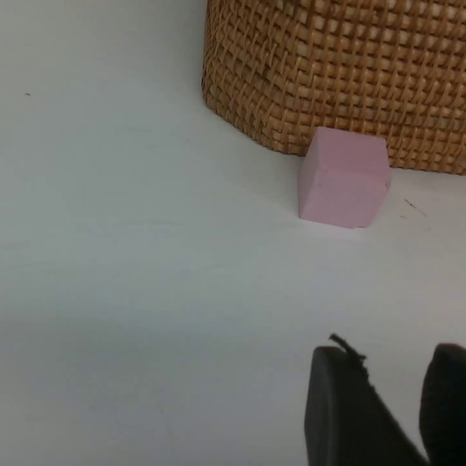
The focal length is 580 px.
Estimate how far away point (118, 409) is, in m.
0.227
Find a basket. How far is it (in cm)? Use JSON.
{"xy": [392, 64], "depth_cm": 28.9}
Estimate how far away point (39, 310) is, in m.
0.252
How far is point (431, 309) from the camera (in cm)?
28.1
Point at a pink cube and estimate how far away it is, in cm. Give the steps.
Position in the image: (344, 178)
Edge pixels: (335, 225), (352, 133)
Size in pixels = sqrt((352 - 335)**2 + (225 - 133)**2) = 94 px
Actual size ~ 4.8 cm
Depth = focal length * actual size / size in pixels = 580 * 4.8 / 94 = 29.6 cm
